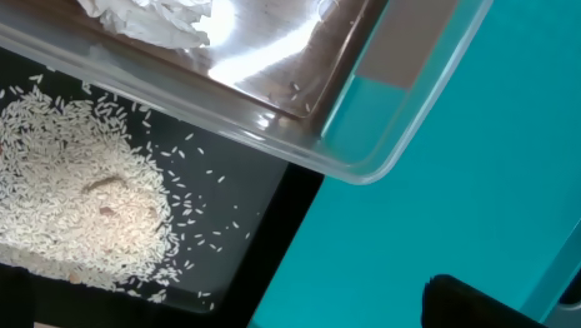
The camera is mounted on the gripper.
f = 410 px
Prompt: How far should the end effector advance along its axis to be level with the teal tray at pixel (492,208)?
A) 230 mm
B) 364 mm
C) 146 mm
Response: A

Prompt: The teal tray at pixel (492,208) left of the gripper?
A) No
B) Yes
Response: A

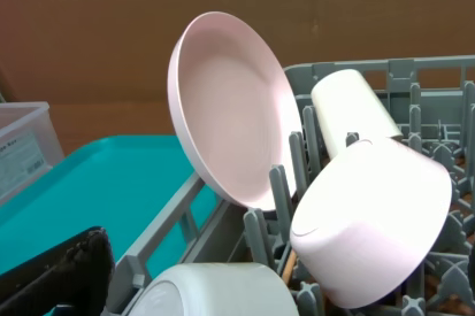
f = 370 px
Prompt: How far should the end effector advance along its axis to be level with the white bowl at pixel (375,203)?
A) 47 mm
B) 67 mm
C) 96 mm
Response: C

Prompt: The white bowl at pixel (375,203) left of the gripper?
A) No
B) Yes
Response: A

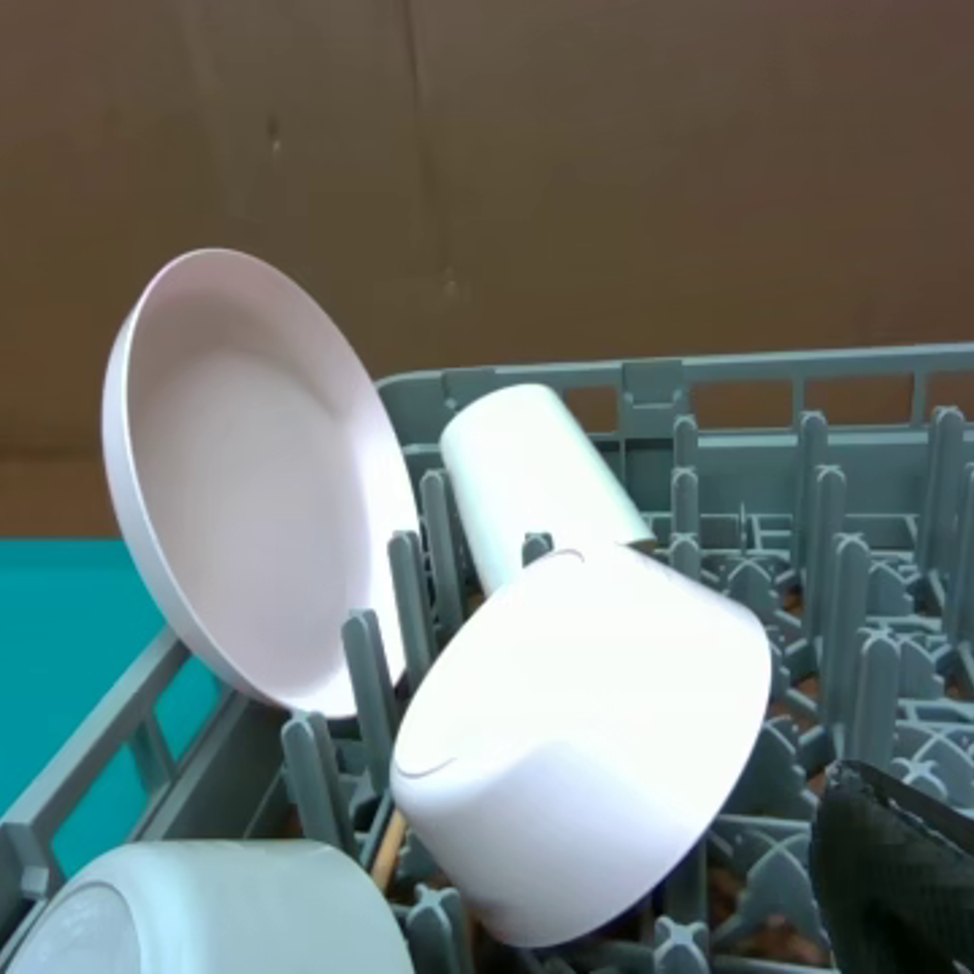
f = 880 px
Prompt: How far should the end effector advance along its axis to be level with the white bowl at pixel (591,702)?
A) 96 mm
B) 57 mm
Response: A

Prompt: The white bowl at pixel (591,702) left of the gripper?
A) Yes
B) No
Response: B

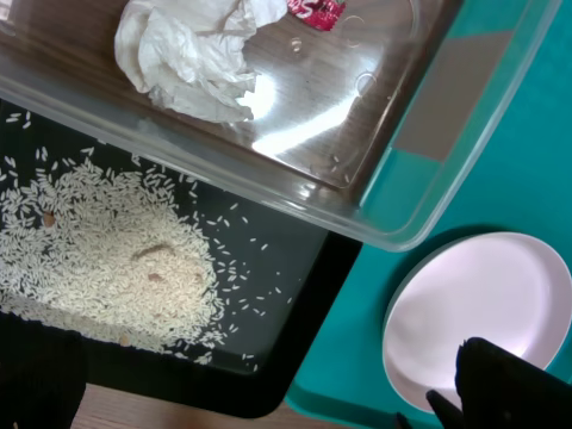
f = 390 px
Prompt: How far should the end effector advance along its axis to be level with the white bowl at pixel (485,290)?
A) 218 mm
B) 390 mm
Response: A

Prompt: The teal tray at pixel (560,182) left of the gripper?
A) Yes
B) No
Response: B

